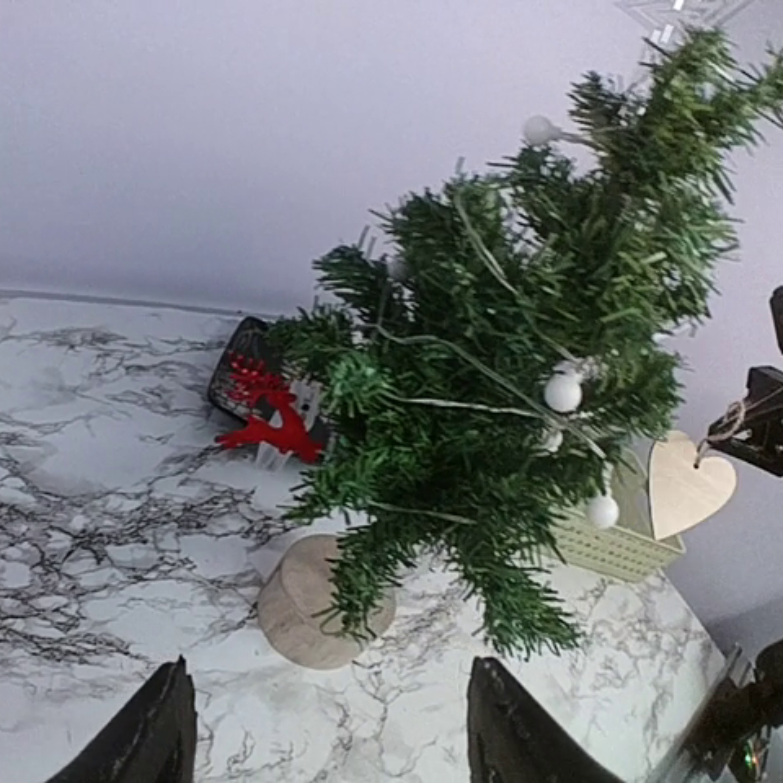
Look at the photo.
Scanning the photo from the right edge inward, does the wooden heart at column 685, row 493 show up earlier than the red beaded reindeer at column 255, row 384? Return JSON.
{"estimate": "yes"}

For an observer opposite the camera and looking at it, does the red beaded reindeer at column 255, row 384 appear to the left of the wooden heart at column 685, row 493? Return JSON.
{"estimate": "no"}

